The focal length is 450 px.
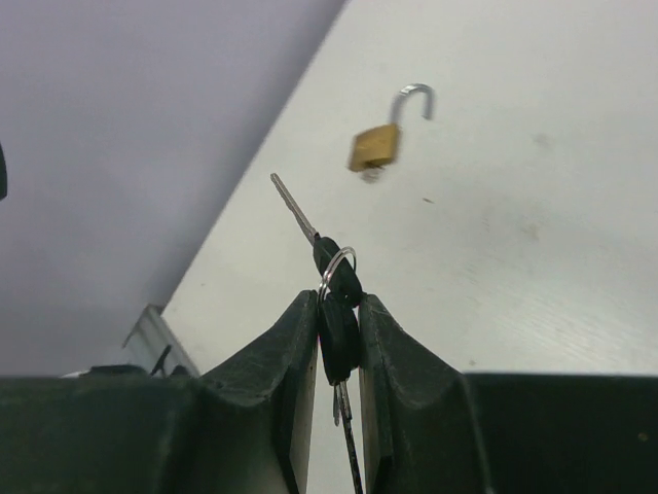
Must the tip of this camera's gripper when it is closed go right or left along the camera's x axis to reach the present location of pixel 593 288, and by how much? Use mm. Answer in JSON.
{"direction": "right", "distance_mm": 206}

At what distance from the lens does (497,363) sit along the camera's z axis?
0.369m

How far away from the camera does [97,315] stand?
758 mm

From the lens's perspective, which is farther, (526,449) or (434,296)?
(434,296)

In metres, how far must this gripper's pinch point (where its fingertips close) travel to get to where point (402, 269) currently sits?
0.334

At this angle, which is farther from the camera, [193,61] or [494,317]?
[193,61]

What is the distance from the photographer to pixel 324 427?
18.20 inches

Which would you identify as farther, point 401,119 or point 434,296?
point 401,119

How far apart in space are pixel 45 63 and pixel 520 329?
67.3cm

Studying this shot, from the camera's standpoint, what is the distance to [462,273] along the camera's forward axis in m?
0.426

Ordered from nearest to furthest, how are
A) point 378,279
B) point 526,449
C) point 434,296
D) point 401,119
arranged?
1. point 526,449
2. point 434,296
3. point 378,279
4. point 401,119

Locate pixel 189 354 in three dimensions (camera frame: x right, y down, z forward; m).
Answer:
(-0.208, 0.161, 0.675)

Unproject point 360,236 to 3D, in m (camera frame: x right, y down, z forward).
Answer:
(0.038, -0.013, 0.538)

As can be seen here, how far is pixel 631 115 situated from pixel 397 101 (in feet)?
0.938

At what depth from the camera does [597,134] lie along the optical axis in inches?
15.31

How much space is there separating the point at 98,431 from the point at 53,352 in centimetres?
84.1

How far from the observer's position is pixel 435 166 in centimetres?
50.1

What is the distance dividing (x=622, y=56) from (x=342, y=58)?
42.8 cm

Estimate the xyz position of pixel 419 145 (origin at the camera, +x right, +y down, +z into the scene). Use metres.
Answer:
(0.109, -0.121, 0.530)

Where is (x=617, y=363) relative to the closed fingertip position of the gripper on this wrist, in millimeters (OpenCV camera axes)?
(205, 66, 163)

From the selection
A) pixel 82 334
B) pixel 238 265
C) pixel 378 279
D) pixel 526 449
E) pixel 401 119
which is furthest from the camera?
pixel 82 334

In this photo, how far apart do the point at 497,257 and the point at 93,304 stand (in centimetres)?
64.9

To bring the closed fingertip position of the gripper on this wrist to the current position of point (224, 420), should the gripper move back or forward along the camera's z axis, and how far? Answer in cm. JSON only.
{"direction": "back", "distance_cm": 10.6}

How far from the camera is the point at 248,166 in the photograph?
82.5cm

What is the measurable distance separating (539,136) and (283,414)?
44.2 centimetres

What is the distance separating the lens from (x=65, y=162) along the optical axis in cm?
66.0

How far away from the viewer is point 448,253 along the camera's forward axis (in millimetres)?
444
